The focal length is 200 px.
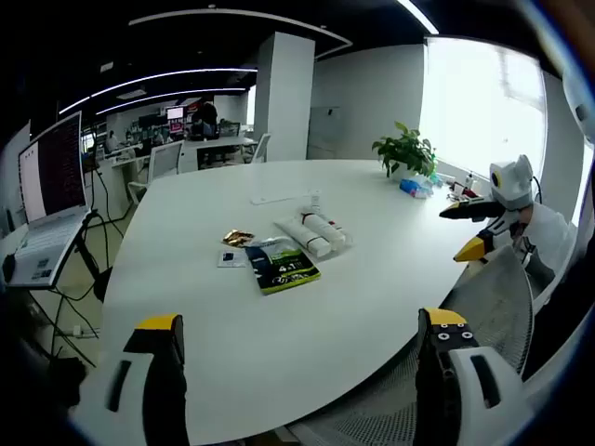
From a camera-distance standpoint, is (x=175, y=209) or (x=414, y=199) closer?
(x=175, y=209)

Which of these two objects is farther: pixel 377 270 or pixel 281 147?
pixel 281 147

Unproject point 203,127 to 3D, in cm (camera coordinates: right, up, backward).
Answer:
(-197.5, 191.4, -327.7)

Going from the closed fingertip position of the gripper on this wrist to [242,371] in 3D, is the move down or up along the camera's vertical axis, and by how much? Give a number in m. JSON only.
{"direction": "down", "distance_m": 0.146}

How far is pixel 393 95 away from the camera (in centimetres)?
222.2

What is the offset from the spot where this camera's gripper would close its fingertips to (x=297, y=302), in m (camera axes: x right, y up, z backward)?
(-0.004, -0.085, -0.190)

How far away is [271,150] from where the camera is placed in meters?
2.994

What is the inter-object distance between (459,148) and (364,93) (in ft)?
5.920

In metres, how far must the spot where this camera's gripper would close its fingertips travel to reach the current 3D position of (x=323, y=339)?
0.181

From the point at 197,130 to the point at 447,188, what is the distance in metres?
4.147

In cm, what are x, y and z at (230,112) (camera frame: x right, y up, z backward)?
(-239.2, 370.1, -557.6)

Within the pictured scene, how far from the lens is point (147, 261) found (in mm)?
348

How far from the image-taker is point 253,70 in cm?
414.1

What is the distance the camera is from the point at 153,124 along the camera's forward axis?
12.346 feet

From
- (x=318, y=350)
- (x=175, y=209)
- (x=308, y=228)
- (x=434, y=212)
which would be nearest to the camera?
(x=318, y=350)

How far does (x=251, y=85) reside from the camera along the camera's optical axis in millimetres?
5283

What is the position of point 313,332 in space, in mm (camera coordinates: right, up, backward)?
(19, -166, -264)

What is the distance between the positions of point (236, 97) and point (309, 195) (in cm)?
663.4

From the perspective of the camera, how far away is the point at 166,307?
261mm

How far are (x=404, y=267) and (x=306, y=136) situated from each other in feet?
10.409

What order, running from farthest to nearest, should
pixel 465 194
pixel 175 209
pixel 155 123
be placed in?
pixel 155 123
pixel 465 194
pixel 175 209

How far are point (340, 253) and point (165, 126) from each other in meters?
5.935

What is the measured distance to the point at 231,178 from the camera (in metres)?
0.886

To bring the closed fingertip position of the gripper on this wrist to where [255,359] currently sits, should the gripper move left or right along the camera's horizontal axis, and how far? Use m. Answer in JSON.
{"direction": "left", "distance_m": 0.060}

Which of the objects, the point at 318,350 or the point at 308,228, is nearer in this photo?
the point at 318,350

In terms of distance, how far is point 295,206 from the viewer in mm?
645

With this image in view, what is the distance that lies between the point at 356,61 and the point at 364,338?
12.893 ft
